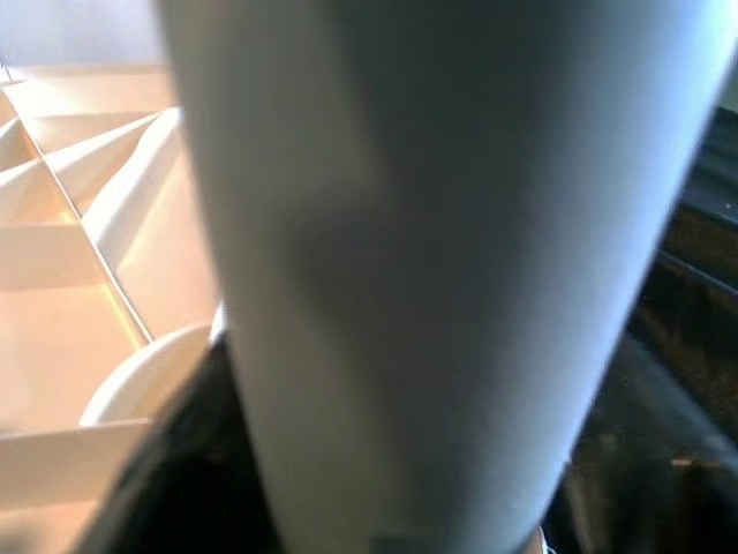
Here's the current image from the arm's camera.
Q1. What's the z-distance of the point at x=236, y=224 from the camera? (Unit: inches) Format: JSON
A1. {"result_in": 2.3}

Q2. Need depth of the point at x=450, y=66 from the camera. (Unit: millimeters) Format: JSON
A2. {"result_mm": 43}

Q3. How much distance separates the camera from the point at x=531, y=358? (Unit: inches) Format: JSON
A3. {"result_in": 2.2}

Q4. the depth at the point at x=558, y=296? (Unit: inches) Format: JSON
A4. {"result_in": 2.1}

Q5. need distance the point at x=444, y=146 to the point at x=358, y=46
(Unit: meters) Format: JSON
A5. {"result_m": 0.012}

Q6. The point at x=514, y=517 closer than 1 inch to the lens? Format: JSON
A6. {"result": false}

